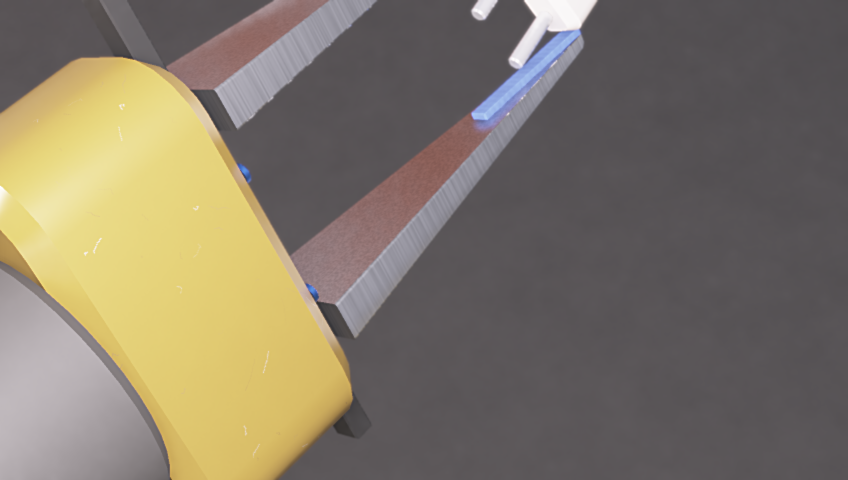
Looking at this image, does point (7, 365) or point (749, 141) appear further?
point (749, 141)

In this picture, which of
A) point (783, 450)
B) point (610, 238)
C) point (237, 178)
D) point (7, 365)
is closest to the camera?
point (7, 365)

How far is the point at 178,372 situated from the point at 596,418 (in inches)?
50.06

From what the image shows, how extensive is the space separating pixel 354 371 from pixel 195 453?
1.293 metres

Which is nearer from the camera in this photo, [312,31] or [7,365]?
[7,365]

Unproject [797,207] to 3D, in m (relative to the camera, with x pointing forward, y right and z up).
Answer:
(1.719, 0.417, 0.036)

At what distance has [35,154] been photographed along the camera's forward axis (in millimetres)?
311

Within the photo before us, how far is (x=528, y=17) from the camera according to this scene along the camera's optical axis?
1.927 metres

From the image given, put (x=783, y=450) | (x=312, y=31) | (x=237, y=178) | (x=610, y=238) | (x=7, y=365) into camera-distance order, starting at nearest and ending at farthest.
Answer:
(x=7, y=365), (x=237, y=178), (x=312, y=31), (x=783, y=450), (x=610, y=238)

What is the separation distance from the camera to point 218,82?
1.118 feet

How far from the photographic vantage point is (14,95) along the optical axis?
1897 mm

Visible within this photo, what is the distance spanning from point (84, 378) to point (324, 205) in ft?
4.789

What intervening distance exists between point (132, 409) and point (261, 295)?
0.145ft

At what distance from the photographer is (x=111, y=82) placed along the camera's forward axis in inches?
12.76

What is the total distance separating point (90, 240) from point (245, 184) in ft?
0.137

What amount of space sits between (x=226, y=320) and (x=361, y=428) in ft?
0.228

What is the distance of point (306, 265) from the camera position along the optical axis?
388 millimetres

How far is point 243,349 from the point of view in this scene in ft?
1.110

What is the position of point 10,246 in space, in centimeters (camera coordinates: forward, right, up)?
(30.8, -8.3, -0.1)

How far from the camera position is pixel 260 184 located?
1.786 meters

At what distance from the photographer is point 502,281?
1.681m

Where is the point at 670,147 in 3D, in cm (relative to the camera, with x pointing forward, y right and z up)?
(178.3, 28.6, 10.7)

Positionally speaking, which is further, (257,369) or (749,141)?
(749,141)
